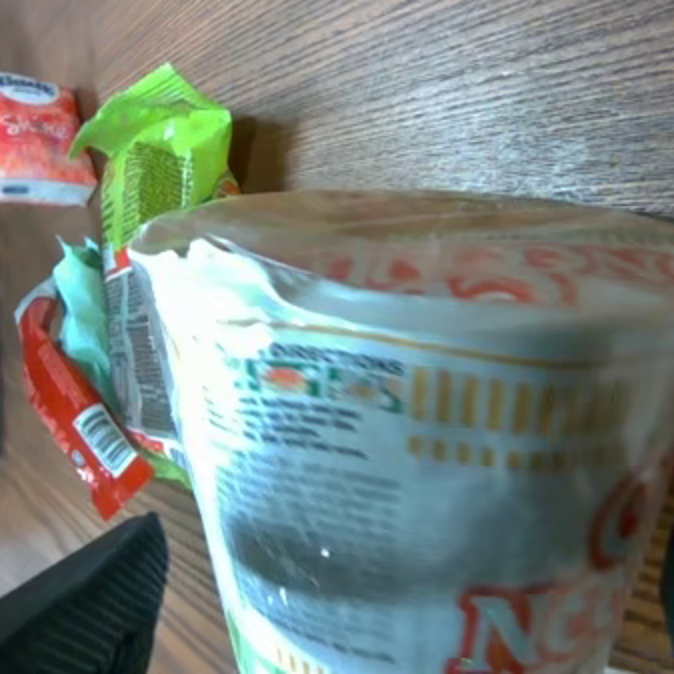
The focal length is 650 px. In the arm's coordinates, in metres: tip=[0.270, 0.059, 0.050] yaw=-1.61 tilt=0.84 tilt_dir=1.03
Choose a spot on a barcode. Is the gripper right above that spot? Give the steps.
Barcode: pixel (93, 423)
Spot straight below the gripper: (622, 460)
Error right in the picture ≈ -0.229 m
Error up in the picture ≈ -0.026 m, after correcting for the viewing angle (in raw pixels, the point is above the landing spot)
Picture right, in the arm's axes = (cos(yaw), sin(yaw)) = (cos(-1.61), sin(-1.61)) = (-0.039, -0.999)
Picture up, in the arm's axes = (-sin(yaw), cos(yaw)) = (0.999, -0.039)
Move = error right * picture right + error up * picture up = -0.229 * (-0.039, -0.999) + (-0.026) * (0.999, -0.039) = (-0.017, 0.230) m
Target = tip + move = (0.270, 0.059) + (-0.017, 0.230) = (0.253, 0.289) m
Distance to move = sqrt((-0.017)^2 + 0.230^2) = 0.231 m
Lined up (within 0.02 m)? 0.231 >= 0.02, so no
